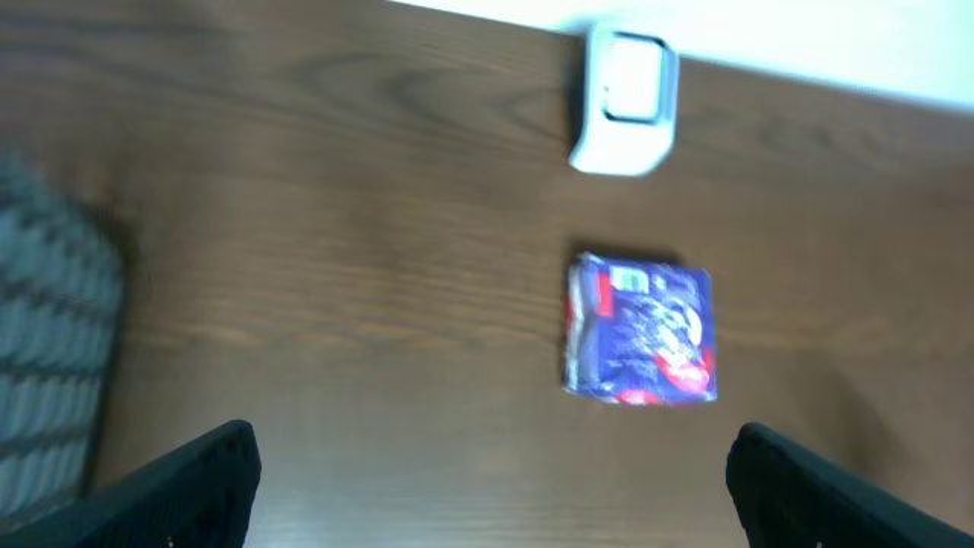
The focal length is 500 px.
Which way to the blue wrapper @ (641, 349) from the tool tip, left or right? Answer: It's right for the blue wrapper @ (641, 349).
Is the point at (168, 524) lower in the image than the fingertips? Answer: Yes.
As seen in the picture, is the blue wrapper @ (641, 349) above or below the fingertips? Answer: In the picture, the blue wrapper @ (641, 349) is above the fingertips.
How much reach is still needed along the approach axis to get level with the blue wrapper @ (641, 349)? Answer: 28.1 cm forward.
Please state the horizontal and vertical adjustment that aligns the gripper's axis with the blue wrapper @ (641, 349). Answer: The gripper should go 12.9 cm right and 17.1 cm down.
